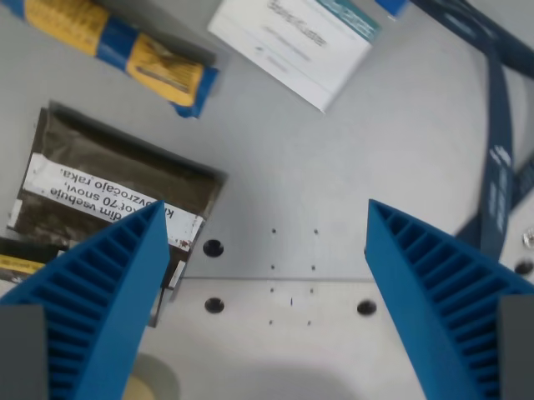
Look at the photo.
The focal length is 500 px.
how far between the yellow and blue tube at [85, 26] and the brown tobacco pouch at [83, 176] The 3D distance between the yellow and blue tube at [85, 26] and the brown tobacco pouch at [83, 176] comes to 121mm.
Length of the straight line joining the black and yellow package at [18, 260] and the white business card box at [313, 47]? The distance from the black and yellow package at [18, 260] to the white business card box at [313, 47] is 286mm.
